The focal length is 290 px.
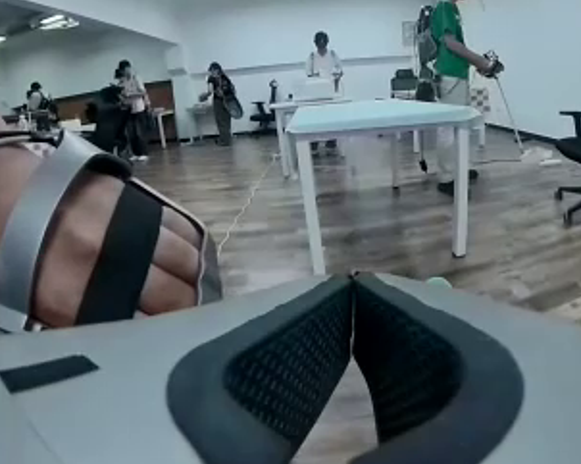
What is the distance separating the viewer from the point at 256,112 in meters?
5.783

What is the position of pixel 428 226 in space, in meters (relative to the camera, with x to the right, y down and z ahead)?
(0.832, -0.001, 1.686)

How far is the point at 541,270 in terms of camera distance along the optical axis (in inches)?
42.50

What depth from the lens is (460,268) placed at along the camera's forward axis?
128.1 centimetres

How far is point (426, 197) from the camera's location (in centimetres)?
206.9

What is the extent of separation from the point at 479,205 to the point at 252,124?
5.115m

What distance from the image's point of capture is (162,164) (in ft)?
13.842

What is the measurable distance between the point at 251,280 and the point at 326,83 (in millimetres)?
2154

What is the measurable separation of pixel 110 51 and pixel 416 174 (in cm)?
619.8

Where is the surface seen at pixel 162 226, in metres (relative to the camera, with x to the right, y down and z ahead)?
(-0.071, -0.001, 0.165)

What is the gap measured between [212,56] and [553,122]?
6073 millimetres

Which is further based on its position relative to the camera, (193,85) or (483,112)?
(193,85)

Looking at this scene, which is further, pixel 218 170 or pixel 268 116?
pixel 268 116

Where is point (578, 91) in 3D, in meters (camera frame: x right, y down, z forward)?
(3.073, -1.276, 1.903)

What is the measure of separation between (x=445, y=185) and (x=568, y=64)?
2255mm

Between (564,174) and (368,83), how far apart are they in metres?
4.447

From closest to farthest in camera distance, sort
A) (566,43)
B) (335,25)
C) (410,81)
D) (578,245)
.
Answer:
(578,245), (566,43), (410,81), (335,25)

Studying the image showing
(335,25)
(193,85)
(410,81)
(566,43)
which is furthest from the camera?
(193,85)

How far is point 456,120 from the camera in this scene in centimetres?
100.5

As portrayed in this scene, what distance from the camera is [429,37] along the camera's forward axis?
1592 mm

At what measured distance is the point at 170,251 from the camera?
0.532ft

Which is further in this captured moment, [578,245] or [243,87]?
[243,87]

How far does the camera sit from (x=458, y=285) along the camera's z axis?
118.9 cm
